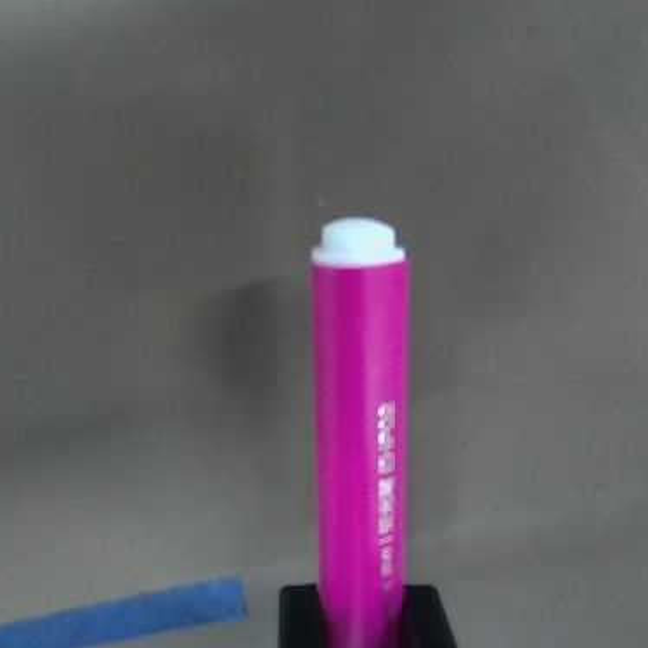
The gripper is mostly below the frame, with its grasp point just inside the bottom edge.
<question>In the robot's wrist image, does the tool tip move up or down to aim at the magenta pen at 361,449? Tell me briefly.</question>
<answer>Direction: up.</answer>
